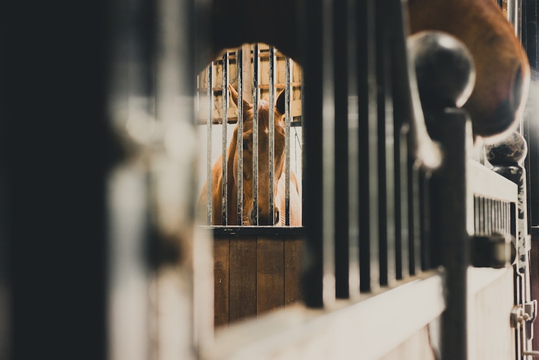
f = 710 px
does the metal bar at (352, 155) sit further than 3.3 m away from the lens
No

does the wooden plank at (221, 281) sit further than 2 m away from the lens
Yes

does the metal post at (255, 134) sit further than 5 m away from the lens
No

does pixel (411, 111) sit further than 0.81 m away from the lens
Yes

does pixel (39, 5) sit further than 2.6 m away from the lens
No

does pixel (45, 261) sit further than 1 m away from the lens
Yes

